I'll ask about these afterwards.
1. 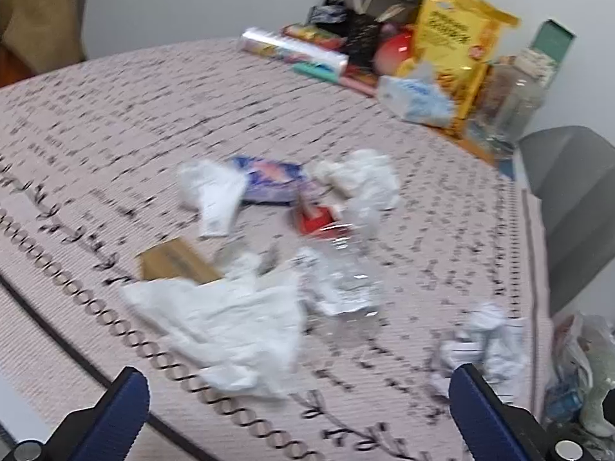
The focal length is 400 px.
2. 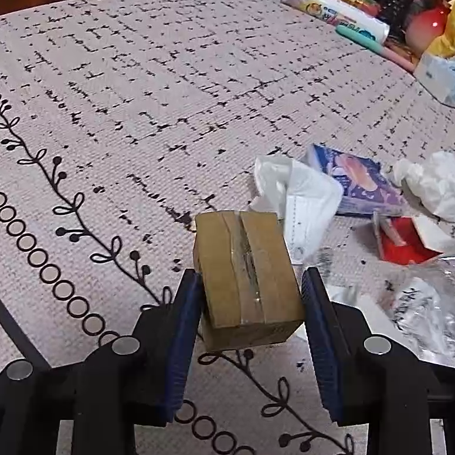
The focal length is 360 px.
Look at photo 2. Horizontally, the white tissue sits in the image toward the right.
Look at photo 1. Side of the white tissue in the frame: left.
